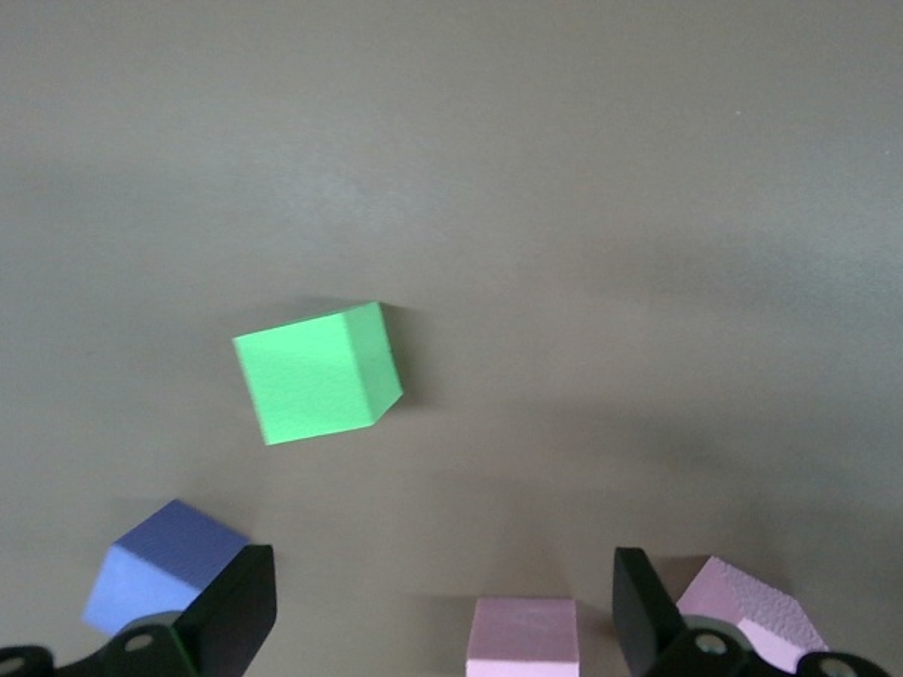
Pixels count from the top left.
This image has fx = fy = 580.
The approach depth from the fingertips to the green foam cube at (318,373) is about 13 centimetres.
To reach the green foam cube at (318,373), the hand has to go left.
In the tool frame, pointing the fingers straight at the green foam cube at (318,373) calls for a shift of 7 centimetres to the left and 5 centimetres up.
